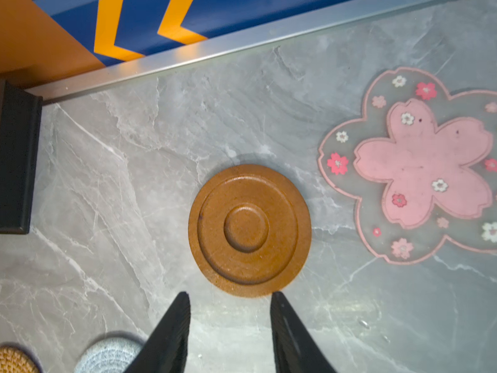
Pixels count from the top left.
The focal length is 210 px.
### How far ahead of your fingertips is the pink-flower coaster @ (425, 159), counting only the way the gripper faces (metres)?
0.10 m

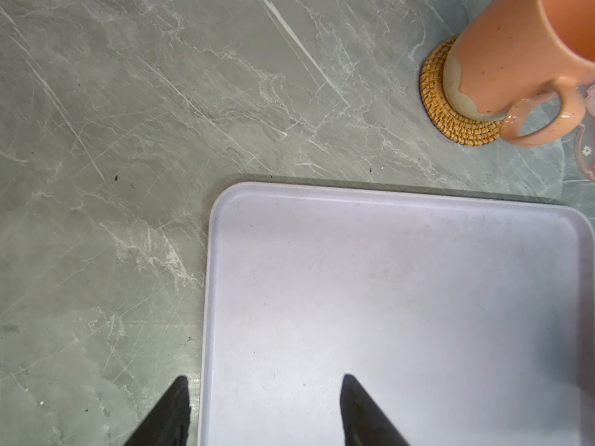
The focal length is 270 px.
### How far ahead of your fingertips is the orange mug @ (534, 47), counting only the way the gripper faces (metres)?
0.16 m

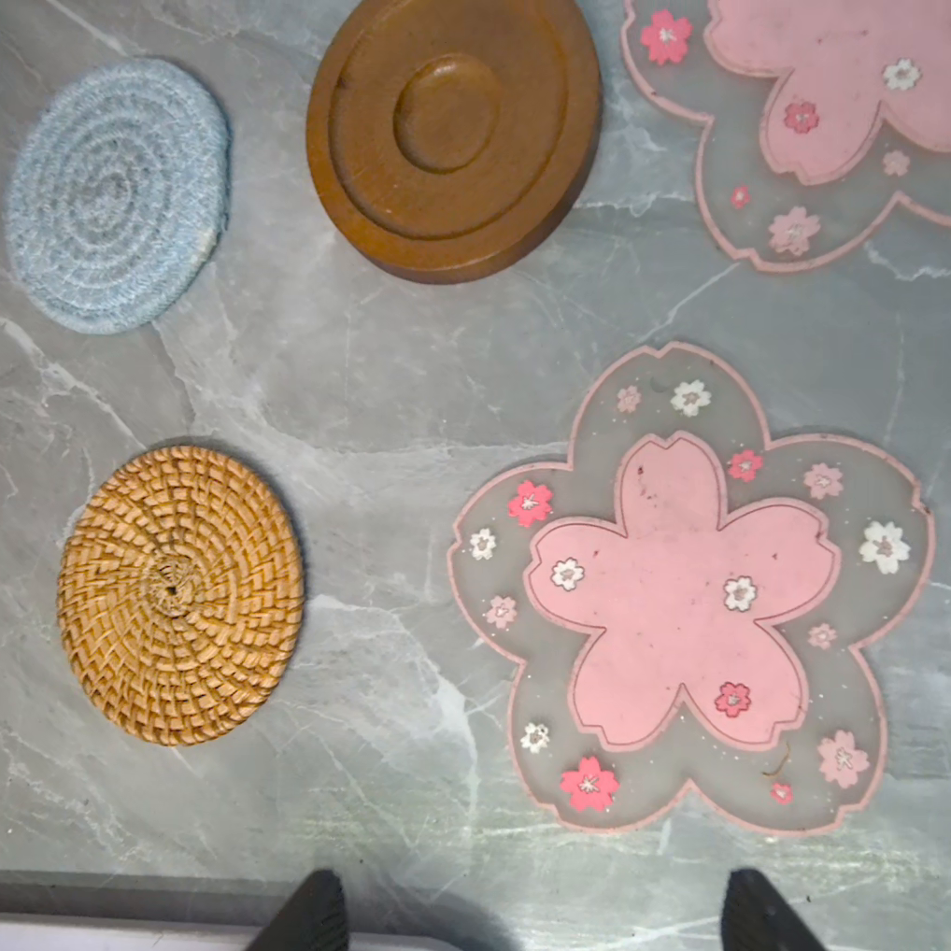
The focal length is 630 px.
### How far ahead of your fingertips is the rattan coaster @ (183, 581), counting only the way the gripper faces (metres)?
0.15 m

